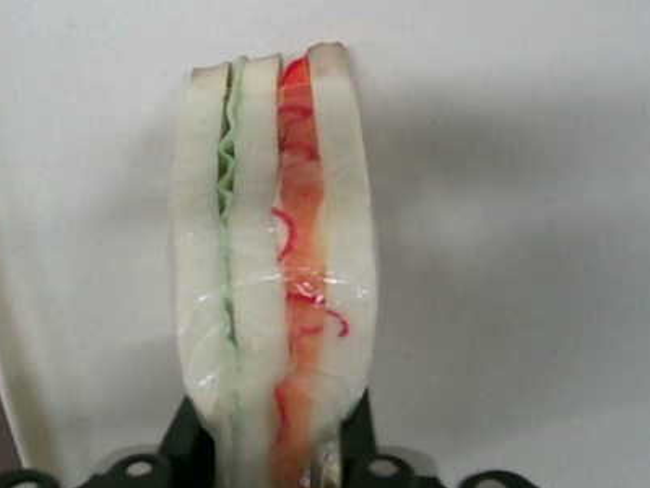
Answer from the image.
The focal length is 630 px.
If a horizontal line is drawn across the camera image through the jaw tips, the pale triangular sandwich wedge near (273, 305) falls above it.
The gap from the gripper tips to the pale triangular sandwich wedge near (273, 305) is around 1.7 in.
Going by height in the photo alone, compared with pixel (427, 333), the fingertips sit lower.
